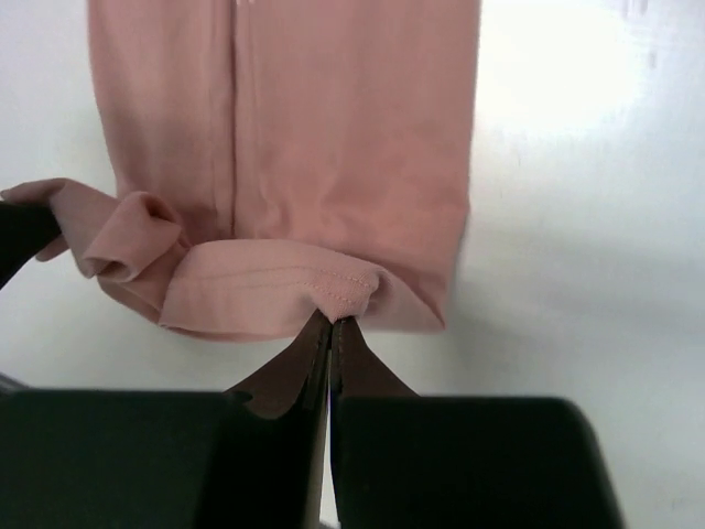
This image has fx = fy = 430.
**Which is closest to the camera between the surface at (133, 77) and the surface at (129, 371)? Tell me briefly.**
The surface at (133, 77).

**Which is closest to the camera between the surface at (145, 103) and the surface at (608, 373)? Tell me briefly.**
The surface at (608, 373).

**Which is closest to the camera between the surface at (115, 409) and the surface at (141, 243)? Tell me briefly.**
The surface at (115, 409).

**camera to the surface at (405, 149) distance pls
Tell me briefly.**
22.7 cm from the camera.

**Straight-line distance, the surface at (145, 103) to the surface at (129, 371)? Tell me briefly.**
The distance is about 20.9 cm.

